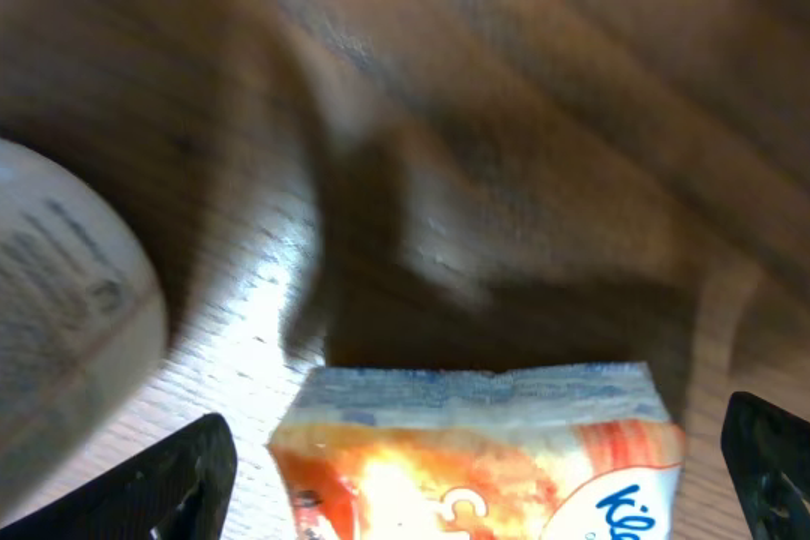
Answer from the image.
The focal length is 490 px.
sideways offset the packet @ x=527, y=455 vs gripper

1.1 centimetres right

